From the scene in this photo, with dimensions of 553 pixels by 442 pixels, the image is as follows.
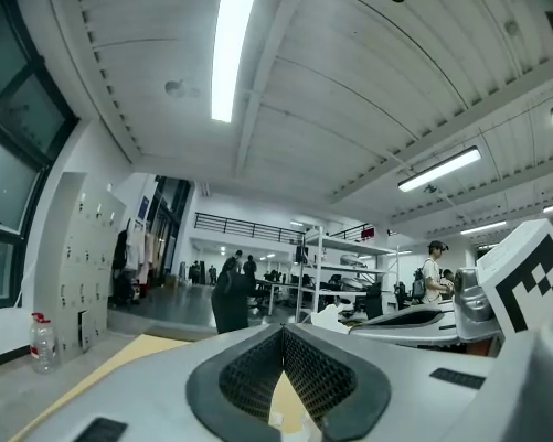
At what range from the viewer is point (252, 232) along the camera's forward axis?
458.8 centimetres

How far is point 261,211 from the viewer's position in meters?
4.85

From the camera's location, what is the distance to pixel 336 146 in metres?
2.00

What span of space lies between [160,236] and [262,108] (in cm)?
403.1

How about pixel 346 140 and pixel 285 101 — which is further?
pixel 346 140

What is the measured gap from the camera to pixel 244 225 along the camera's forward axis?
4608 mm

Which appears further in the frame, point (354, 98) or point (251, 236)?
point (251, 236)

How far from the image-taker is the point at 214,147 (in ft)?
7.41

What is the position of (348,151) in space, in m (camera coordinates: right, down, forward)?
(0.934, -0.936, 2.061)

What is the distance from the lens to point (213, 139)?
2.12m

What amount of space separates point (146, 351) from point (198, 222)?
13.845 feet

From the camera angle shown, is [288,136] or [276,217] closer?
[288,136]

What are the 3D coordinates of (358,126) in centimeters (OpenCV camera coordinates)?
(89.4, -108.2, 166.1)

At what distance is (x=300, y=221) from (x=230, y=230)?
2.03 m

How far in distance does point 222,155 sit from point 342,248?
2.54 meters

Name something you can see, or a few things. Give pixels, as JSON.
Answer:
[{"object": "tissue", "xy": [333, 315]}]

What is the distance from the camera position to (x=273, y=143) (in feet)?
6.99

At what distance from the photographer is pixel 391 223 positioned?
359.6 cm
